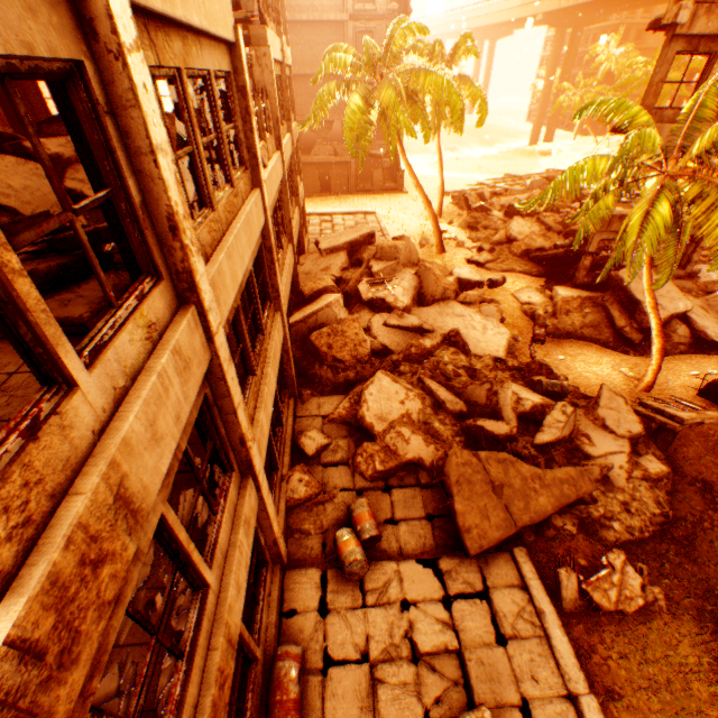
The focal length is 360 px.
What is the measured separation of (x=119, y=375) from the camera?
8.44 feet

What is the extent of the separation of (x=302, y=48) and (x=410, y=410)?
103ft

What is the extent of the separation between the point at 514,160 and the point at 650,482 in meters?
66.3

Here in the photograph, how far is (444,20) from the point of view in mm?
75812

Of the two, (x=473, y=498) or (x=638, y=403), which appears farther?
(x=638, y=403)

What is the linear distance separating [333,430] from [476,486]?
4.27m

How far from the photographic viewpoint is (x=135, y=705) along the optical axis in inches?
105

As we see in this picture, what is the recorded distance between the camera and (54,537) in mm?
1835

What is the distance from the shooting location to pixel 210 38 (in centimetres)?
520

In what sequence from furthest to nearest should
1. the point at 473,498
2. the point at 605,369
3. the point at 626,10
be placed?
1. the point at 626,10
2. the point at 605,369
3. the point at 473,498

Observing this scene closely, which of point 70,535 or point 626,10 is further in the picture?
point 626,10

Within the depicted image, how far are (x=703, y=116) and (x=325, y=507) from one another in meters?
13.6

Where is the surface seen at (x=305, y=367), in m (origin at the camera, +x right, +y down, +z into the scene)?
(-1.82, 0.29, 12.26)

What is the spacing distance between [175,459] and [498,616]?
6986 mm

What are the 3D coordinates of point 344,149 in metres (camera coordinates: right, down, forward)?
(-1.26, -18.76, 32.19)

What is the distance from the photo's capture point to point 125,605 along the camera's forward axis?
248 centimetres

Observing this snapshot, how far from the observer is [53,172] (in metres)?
2.17

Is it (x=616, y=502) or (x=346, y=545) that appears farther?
(x=616, y=502)

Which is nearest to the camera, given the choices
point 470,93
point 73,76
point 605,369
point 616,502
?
point 73,76

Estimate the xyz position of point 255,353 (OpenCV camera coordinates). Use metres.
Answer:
(-2.09, -0.10, 7.24)

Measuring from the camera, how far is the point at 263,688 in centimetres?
593

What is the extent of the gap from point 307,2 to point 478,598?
36818 mm

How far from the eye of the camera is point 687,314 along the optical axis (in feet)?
45.5
